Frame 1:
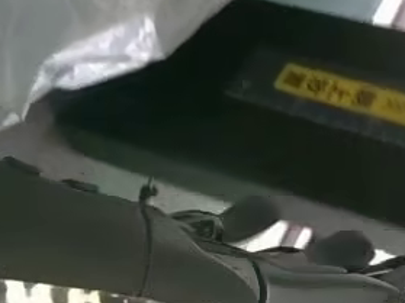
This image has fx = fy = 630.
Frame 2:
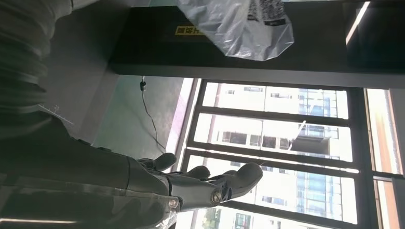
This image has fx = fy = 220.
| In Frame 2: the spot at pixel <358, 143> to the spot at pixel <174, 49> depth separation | 77.0 inches |
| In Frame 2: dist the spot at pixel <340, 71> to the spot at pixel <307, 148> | 95.0 inches |
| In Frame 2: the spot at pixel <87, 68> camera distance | 13.8 inches |
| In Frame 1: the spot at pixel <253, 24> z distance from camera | 16.0 inches |
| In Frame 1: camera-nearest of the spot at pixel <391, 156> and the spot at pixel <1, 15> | the spot at pixel <1, 15> |
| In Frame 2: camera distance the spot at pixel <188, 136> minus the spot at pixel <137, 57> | 96.0 inches |
